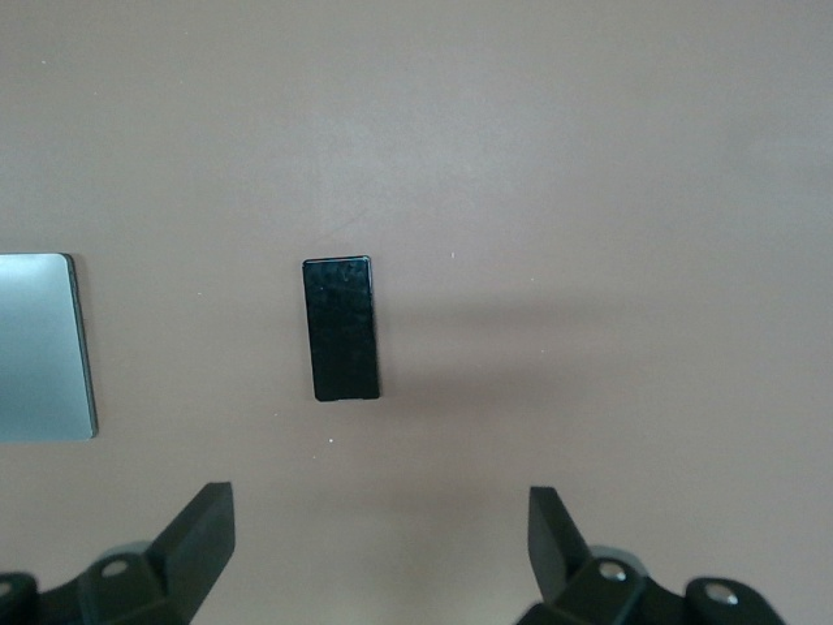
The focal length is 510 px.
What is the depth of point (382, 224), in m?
0.534
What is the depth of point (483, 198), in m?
0.528
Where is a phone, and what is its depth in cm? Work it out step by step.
Position in the image: (336, 283)
Edge pixels: (335, 259), (346, 399)
Size in pixels = √((346 − 335)² + (399 − 259)²) = 140 px
Real size ≈ 15.5 cm
Depth = focal length × real size / size in pixels = 510 × 15.5 / 140 = 56.5 cm
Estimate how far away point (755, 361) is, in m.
0.556
